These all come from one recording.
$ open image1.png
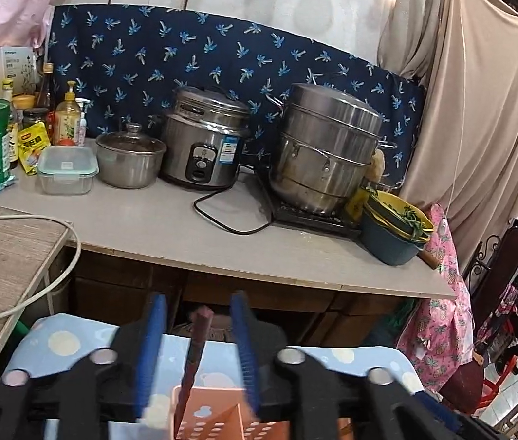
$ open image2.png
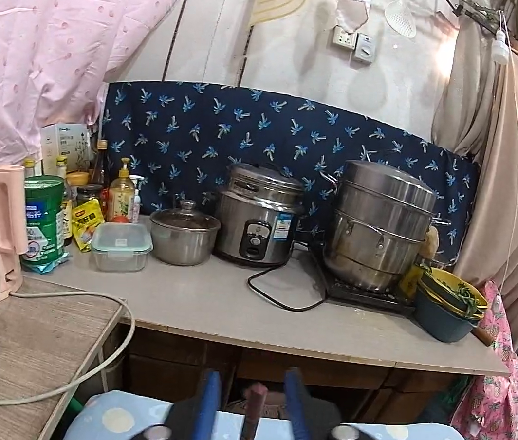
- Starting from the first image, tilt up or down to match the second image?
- Up
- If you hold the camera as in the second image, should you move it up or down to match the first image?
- Down
